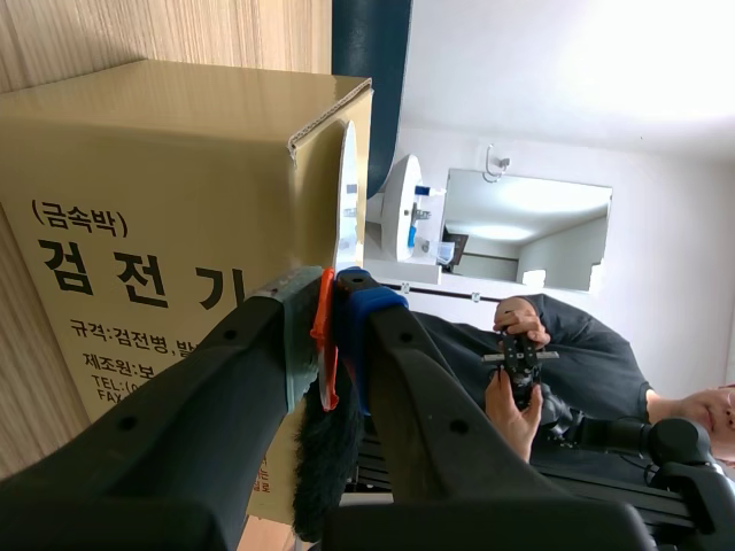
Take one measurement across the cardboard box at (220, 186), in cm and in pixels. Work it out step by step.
Real size ≈ 13.4 cm
Edge pixels: (28, 265), (368, 127)
Size in pixels = √((368 − 28)² + (265 − 127)²) = 367 px
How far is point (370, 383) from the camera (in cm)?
9.4
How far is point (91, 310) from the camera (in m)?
0.157
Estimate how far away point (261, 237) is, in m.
0.127
